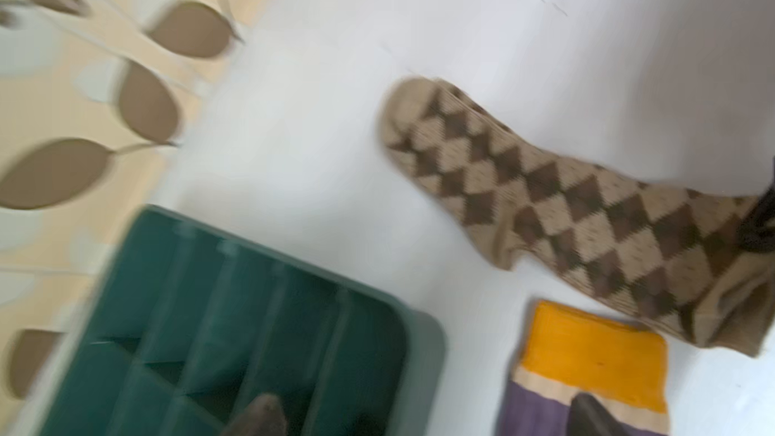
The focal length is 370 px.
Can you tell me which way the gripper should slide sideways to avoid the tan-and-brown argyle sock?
left
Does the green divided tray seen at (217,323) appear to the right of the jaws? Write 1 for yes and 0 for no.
0
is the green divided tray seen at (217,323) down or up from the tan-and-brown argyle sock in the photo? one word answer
down
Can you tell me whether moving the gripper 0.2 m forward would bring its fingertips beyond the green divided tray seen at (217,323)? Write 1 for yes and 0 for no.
1
